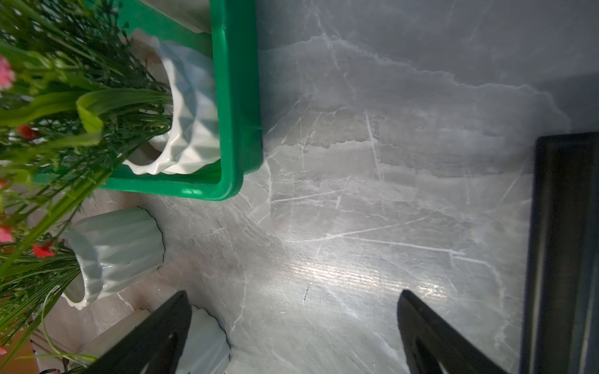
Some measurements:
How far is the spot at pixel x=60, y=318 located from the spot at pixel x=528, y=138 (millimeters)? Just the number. 805
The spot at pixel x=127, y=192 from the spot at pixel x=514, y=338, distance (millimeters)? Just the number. 428
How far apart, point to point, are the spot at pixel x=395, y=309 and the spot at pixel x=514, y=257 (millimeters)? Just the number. 88
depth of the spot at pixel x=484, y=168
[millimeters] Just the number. 138
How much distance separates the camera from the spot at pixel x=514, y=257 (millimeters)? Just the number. 139
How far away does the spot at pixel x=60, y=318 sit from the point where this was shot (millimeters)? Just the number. 466
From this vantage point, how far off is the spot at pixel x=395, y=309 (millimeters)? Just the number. 174
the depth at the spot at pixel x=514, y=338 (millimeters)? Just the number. 145
